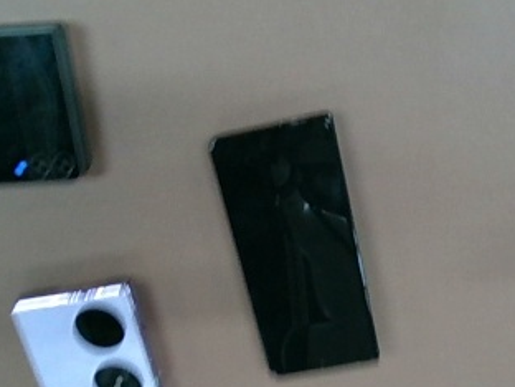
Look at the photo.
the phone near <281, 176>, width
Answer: 7.0 centimeters.
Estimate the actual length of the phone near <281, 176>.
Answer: 15.6 centimeters.
